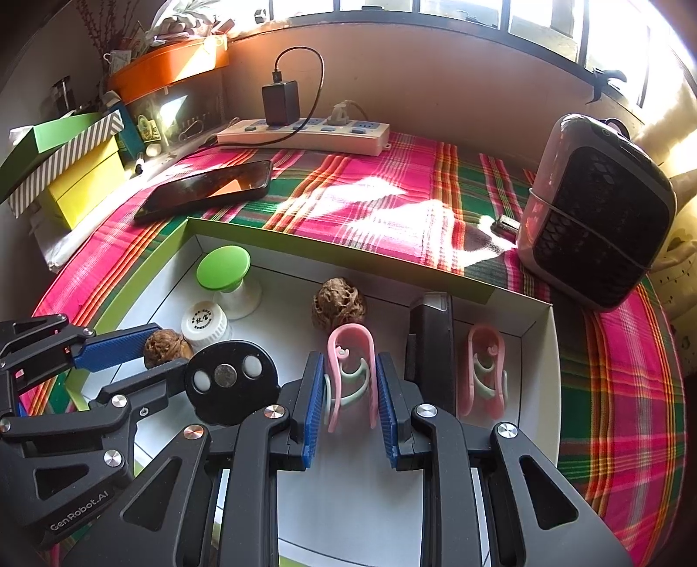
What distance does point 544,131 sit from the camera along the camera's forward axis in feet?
0.909

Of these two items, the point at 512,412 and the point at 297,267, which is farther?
the point at 297,267

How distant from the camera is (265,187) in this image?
0.757 feet

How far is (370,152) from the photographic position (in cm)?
29.1

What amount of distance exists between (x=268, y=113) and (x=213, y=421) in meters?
0.372

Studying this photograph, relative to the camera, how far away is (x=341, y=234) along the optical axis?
19.7 cm

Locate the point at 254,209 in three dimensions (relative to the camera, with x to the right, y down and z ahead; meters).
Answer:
(-0.083, -0.074, 0.222)

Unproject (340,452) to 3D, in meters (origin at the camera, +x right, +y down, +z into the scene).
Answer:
(-0.003, 0.072, 0.107)

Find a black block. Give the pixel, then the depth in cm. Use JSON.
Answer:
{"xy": [429, 345], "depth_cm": 11.3}

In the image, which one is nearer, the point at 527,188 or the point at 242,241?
the point at 242,241

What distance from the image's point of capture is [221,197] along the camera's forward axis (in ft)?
0.740

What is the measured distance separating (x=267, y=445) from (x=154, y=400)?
0.206ft

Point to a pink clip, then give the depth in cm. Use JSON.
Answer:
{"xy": [351, 330], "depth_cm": 12.3}

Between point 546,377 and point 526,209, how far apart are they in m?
0.127

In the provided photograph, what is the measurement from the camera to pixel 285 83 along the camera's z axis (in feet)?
0.887

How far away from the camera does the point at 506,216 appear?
0.704ft

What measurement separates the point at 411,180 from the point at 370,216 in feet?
0.284

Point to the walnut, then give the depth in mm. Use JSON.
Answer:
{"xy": [168, 347], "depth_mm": 112}

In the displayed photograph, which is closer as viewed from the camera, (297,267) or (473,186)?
(297,267)

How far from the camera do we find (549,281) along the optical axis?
0.536 ft
